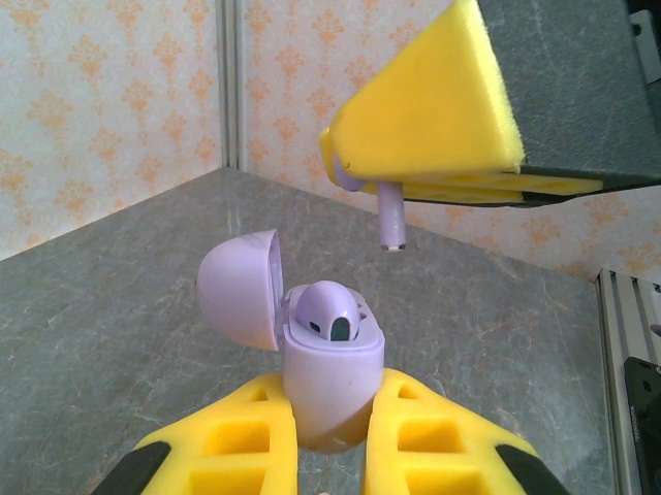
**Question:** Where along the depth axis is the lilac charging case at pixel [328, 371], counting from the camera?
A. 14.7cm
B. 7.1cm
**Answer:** B. 7.1cm

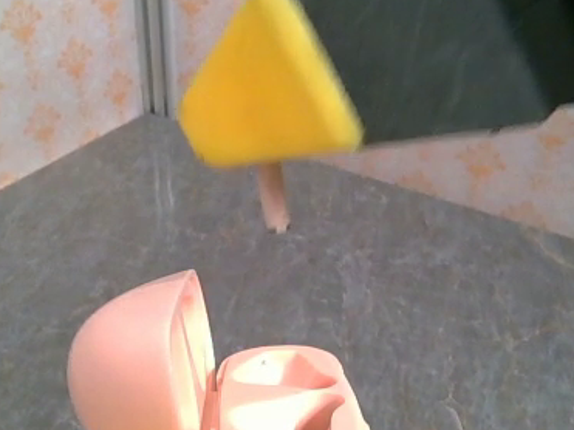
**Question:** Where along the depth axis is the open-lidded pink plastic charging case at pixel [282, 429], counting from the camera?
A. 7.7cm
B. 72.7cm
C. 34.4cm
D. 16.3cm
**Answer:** A. 7.7cm

